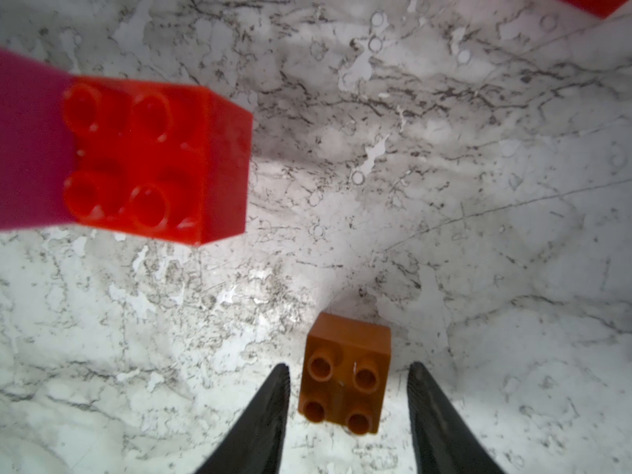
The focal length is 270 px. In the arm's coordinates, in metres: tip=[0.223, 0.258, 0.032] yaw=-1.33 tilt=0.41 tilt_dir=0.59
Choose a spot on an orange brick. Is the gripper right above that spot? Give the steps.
Orange brick: at (344, 393)
Spot straight below the gripper: (351, 381)
Offset right in the image ≈ -0.003 m
Offset up in the image ≈ -0.004 m
Image right, in the arm's axes = (cos(yaw), sin(yaw)) = (cos(-1.33), sin(-1.33)) = (0.238, -0.971)
Image up, in the arm's axes = (-sin(yaw), cos(yaw)) = (0.971, 0.238)
Move = offset right × image right + offset up × image up = -0.003 × (0.238, -0.971) + (-0.004) × (0.971, 0.238) = (-0.005, 0.002) m
Target = tip + move = (0.223, 0.258) + (-0.005, 0.002) = (0.218, 0.260) m
Distance to move = √((-0.005)² + 0.002²) = 0.005 m
Lined up (within 0.02 m)? 0.005 < 0.02, so yes
